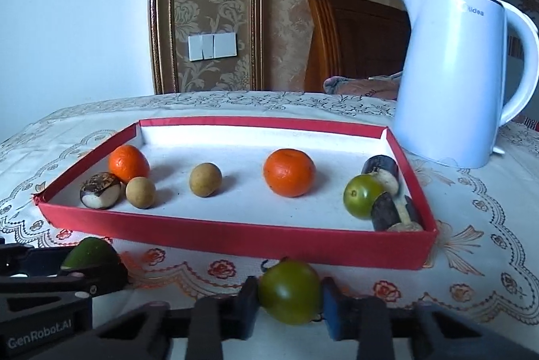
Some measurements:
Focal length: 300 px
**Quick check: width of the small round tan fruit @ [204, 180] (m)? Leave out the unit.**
0.030

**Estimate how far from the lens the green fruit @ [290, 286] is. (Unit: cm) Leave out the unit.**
12.3

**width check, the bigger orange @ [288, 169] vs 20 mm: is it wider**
yes

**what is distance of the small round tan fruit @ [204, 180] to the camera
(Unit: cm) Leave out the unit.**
24.0

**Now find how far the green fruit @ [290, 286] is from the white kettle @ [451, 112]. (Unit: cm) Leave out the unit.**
30.5

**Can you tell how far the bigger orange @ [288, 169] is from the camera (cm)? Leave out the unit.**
23.3

